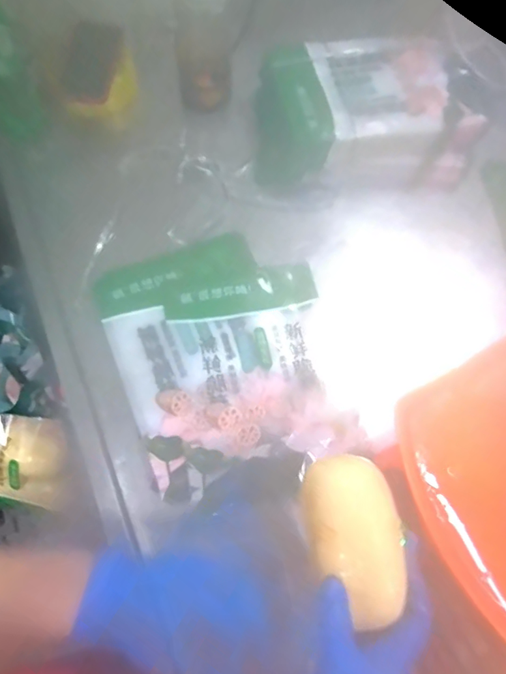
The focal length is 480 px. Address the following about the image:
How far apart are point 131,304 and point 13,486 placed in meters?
0.300

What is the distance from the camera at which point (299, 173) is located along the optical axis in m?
0.665

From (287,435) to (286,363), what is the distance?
0.094m

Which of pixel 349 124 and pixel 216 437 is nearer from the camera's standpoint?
pixel 216 437

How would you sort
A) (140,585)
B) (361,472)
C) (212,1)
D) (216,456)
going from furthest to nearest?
(212,1) > (216,456) > (140,585) > (361,472)

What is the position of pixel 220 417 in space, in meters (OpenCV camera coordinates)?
(-0.038, 0.092, 0.554)

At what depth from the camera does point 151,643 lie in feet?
1.475

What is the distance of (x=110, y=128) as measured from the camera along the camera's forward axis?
729 millimetres

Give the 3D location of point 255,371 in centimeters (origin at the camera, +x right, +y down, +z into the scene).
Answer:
(0.4, 4.1, 58.0)

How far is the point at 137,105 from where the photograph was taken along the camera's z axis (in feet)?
2.407

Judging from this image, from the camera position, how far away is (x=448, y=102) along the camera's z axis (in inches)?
26.56

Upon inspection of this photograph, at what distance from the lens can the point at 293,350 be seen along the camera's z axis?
592mm

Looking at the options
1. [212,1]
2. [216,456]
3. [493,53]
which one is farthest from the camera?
[493,53]

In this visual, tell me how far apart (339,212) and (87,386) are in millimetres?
398

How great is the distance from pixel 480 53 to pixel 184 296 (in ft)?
1.915

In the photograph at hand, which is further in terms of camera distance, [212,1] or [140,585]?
[212,1]

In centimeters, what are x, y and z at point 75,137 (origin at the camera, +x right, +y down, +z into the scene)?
(-26.4, -29.9, 72.2)

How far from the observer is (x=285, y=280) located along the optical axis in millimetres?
629

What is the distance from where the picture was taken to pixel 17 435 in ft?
2.102

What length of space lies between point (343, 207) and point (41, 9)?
0.494 metres

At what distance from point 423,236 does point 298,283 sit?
0.189m

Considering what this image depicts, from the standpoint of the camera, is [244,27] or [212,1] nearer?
[212,1]

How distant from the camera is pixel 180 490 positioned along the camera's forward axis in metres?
0.517
